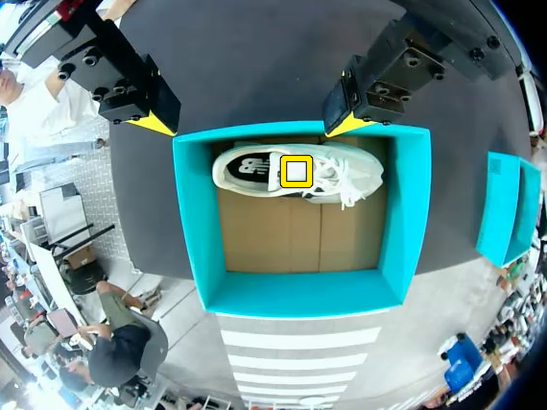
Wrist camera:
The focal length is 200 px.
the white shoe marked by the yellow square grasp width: 72 millimetres
